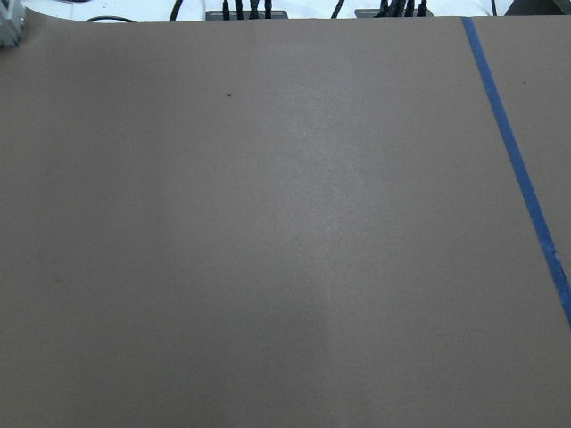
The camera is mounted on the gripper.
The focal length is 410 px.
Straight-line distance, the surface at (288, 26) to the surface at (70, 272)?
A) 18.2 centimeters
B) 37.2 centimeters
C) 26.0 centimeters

C)

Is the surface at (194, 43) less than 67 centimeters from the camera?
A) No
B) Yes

B)

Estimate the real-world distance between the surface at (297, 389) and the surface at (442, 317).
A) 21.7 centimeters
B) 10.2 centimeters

B)

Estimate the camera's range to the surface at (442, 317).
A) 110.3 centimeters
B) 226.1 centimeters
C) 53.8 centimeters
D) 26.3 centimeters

D)

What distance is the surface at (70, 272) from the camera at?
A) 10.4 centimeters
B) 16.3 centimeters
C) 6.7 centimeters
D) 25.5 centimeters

D)

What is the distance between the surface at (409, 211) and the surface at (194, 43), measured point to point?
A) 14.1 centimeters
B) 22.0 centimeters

B)

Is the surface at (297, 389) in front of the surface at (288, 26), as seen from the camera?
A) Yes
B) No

A)

